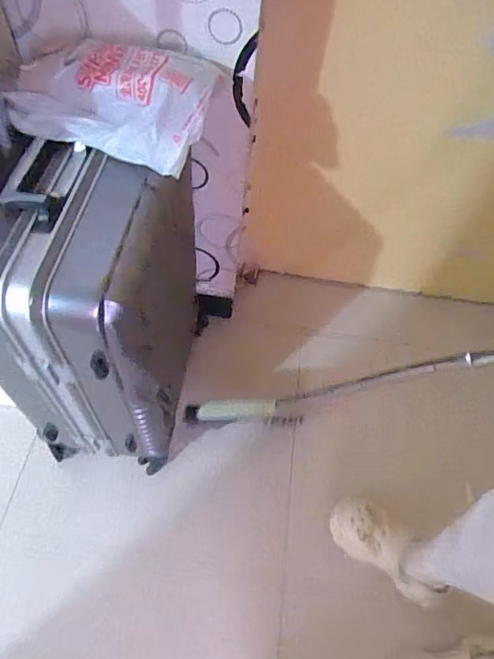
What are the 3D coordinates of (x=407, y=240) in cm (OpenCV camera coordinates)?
(41.7, -23.1, 120.6)

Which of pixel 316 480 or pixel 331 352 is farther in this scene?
pixel 331 352

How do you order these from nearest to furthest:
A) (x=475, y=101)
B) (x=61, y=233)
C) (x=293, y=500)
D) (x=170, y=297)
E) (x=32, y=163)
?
(x=61, y=233) < (x=32, y=163) < (x=475, y=101) < (x=293, y=500) < (x=170, y=297)

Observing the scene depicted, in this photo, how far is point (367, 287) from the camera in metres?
1.36

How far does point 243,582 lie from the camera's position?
995 millimetres

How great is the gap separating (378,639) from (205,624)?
33.4 cm

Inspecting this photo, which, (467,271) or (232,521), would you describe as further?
(467,271)

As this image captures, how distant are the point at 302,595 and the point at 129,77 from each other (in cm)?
98.5

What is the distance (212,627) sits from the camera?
37.64 inches

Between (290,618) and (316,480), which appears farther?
(316,480)

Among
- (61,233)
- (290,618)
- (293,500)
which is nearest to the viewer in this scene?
(61,233)

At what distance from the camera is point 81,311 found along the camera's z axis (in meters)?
0.57

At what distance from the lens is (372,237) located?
1.21 m

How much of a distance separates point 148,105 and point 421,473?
94.8cm

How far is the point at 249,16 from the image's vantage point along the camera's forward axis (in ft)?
2.07

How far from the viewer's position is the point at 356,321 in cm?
135.2

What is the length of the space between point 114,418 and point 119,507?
0.794 ft

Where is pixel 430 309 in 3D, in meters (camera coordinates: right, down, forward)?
(0.527, -0.060, 1.343)

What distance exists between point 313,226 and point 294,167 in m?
0.21

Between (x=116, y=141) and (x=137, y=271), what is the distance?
541mm

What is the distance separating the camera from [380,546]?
0.97 m

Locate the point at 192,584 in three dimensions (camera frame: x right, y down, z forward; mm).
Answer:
(-110, 513, 988)

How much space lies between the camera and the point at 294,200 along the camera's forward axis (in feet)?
3.78
